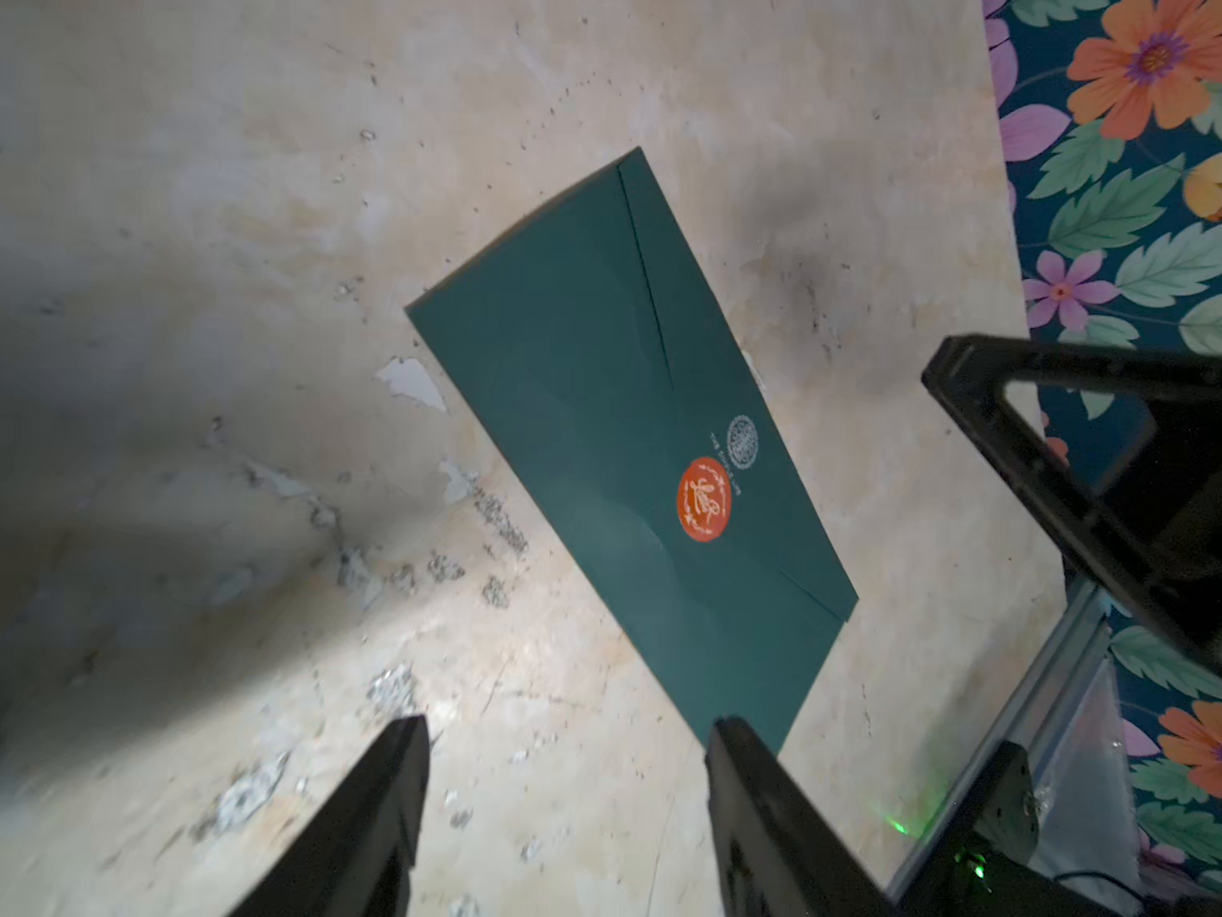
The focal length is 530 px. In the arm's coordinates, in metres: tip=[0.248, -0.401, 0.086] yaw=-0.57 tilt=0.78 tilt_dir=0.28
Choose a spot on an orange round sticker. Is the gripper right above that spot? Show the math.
Orange round sticker: at (705, 496)
Going straight down, the gripper lands at: (445, 649)
Offset right in the image ~ 0.103 m
Offset up in the image ~ 0.040 m
Image right, in the arm's axes = (cos(yaw), sin(yaw)) = (cos(-0.57), sin(-0.57)) = (0.842, -0.540)
Image up, in the arm's axes = (-sin(yaw), cos(yaw)) = (0.540, 0.842)
Move = offset right * image right + offset up * image up = 0.103 * (0.842, -0.540) + 0.040 * (0.540, 0.842) = (0.108, -0.022) m
New position = tip + move = (0.248, -0.401) + (0.108, -0.022) = (0.356, -0.423) m
Distance to move = sqrt(0.108**2 + (-0.022)**2) = 0.110 m
Lined up (within 0.02 m)? 0.110 >= 0.02, so no
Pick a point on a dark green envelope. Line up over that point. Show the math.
Dark green envelope: at (577, 333)
Going straight down, the gripper lands at: (445, 649)
Offset right in the image ~ 0.042 m
Offset up in the image ~ 0.091 m
Image right, in the arm's axes = (cos(yaw), sin(yaw)) = (cos(-0.57), sin(-0.57)) = (0.842, -0.540)
Image up, in the arm's axes = (-sin(yaw), cos(yaw)) = (0.540, 0.842)
Move = offset right * image right + offset up * image up = 0.042 * (0.842, -0.540) + 0.091 * (0.540, 0.842) = (0.085, 0.054) m
New position = tip + move = (0.248, -0.401) + (0.085, 0.054) = (0.333, -0.347) m
Distance to move = sqrt(0.085**2 + 0.054**2) = 0.101 m
Lined up before the move (within 0.02 m)? 0.101 >= 0.02, so no
